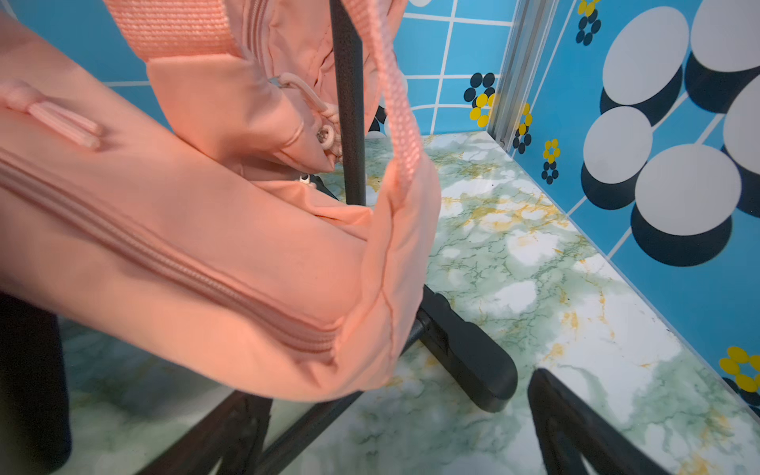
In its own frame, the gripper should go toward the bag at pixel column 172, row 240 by 93 millimetres left and 37 millimetres up.
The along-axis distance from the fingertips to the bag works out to 33 millimetres.
